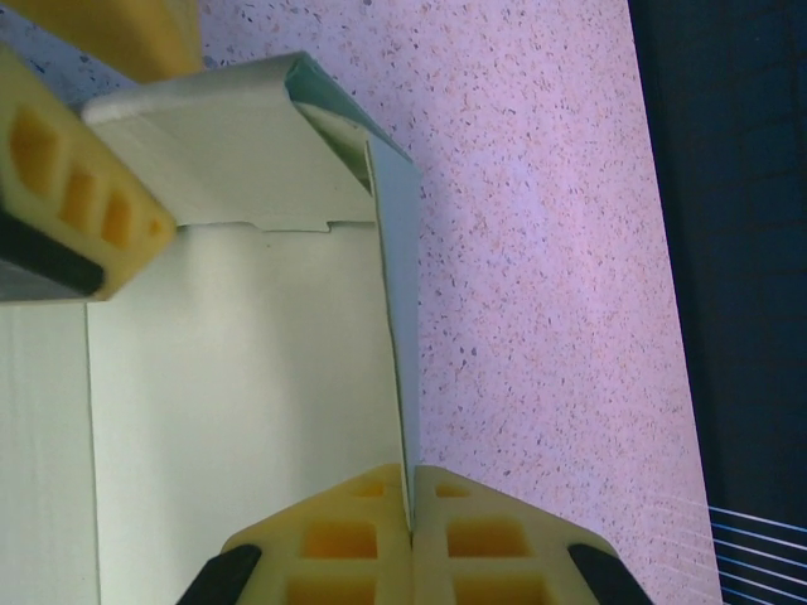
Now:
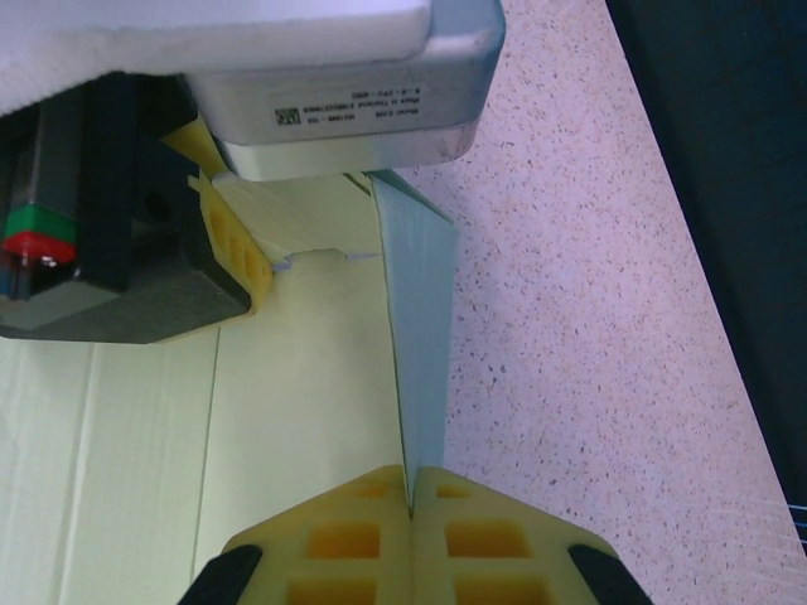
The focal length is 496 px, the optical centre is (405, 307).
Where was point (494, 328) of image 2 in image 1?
[471, 307]
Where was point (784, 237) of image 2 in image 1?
[754, 253]
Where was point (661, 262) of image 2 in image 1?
[636, 261]
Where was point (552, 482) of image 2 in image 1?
[507, 472]
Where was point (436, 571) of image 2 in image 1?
on the gripper
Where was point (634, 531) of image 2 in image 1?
hidden
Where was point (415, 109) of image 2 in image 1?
moved
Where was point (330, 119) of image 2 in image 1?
moved
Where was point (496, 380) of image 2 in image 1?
[465, 362]
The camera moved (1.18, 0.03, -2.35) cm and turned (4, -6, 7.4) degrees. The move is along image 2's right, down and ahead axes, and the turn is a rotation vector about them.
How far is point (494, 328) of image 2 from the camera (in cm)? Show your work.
Same point in image 1: (471, 307)
Lens distortion: small
Corrected for the turn = (471, 307) rotated by (-4, 6, -7.4) degrees = (527, 330)
Parallax in x = 527 - 494 = 33 px
Pixels from centre = 527 - 405 = 122 px
Depth = (focal length * move right - pixels from centre * move ahead) / parallax = (496 * 1.18 - 122 * (-2.35)) / 33 = (585.28 - (-286.7)) / 33 = 871.98 / 33 = 26.4 cm
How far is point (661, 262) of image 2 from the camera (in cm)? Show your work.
Same point in image 1: (636, 261)
Lens distortion: small
Corrected for the turn = (636, 261) rotated by (-4, 6, -7.4) degrees = (695, 260)
Parallax in x = 695 - 661 = 34 px
Pixels from centre = 695 - 405 = 290 px
Depth = (focal length * move right - pixels from centre * move ahead) / parallax = (496 * 1.18 - 290 * (-2.35)) / 34 = (585.28 - (-681.5)) / 34 = 1266.78 / 34 = 37.3 cm
